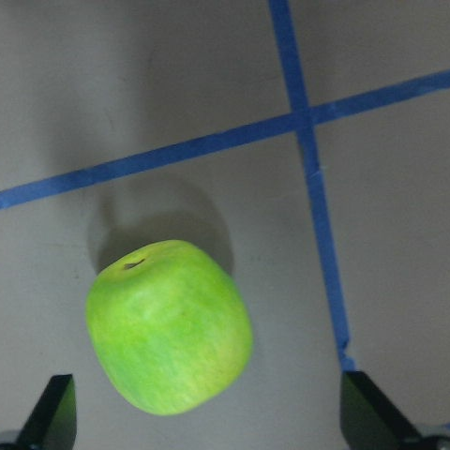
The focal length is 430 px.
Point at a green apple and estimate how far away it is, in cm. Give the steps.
Position in the image: (170, 328)
Opposite edges: (129, 254), (208, 398)
Size in the image = sqrt((208 - 129)^2 + (398 - 254)^2) = 164 px
True size: about 7.9 cm
Depth = focal length * true size / size in the image = 430 * 7.9 / 164 = 20.7 cm
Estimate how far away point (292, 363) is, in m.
0.28
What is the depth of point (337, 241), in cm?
25.5
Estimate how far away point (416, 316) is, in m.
0.28
